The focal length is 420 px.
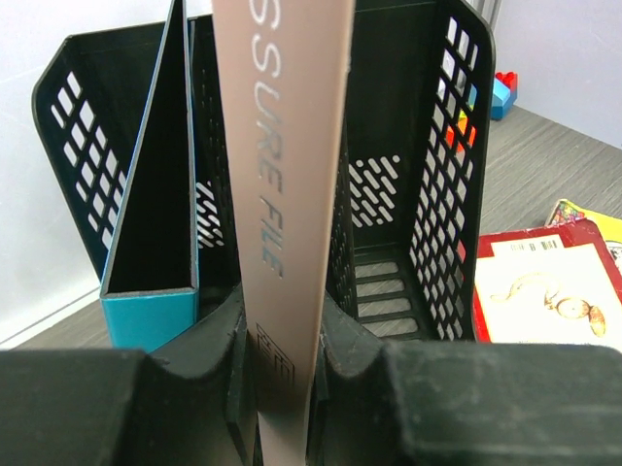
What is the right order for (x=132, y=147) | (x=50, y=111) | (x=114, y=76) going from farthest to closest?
(x=132, y=147), (x=114, y=76), (x=50, y=111)

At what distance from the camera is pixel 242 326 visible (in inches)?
3.79

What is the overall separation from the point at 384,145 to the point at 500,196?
246 millimetres

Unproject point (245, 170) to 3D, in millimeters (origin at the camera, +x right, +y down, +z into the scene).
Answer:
(-11, -10, 67)

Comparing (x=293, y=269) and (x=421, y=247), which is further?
(x=421, y=247)

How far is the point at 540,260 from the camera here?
405 millimetres

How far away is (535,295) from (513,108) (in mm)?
374

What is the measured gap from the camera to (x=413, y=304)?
1.396 ft

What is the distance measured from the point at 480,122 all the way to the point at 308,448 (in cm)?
21.2

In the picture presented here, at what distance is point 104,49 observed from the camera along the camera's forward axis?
0.823 feet

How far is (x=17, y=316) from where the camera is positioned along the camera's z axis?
0.436 meters

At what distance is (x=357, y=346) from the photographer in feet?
0.277

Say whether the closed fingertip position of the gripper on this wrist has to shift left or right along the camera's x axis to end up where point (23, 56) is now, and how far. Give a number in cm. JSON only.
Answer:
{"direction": "left", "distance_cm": 21.6}

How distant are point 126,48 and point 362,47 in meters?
0.151

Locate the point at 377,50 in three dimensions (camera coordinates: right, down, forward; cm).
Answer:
(4.4, -12.3, 28.5)

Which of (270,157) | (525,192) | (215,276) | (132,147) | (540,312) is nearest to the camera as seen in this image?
(270,157)

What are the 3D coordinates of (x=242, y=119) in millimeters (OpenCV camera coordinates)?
(-10, -16, 61)

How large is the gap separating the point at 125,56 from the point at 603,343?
42.4 centimetres

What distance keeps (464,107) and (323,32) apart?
9.89 inches

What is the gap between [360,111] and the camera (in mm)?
324

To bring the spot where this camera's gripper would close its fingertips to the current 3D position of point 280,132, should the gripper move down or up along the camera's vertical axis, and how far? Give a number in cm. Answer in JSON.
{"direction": "up", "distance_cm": 3.3}

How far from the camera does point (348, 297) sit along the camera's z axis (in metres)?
0.343

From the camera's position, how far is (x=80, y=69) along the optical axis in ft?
0.818

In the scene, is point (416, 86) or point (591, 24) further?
point (591, 24)

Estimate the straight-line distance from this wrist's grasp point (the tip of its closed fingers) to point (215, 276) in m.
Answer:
0.298

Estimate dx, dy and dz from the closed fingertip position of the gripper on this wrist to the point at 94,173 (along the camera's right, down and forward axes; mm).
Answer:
(-129, -58, 116)

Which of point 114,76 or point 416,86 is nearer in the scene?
point 114,76
